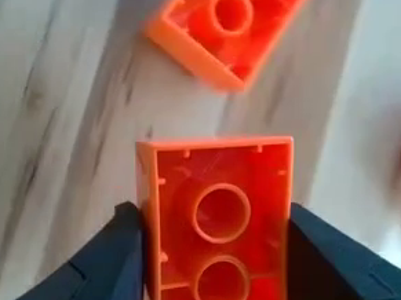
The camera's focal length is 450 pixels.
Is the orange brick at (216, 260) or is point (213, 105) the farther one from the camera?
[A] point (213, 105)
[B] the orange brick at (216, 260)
A
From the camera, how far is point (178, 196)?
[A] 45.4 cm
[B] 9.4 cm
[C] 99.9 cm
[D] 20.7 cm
B
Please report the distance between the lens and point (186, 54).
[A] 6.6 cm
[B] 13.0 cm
B
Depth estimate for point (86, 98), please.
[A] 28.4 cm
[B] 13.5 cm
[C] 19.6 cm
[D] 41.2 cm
B
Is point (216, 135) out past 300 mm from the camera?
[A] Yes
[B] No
B
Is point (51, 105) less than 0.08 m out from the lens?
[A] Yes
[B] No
B
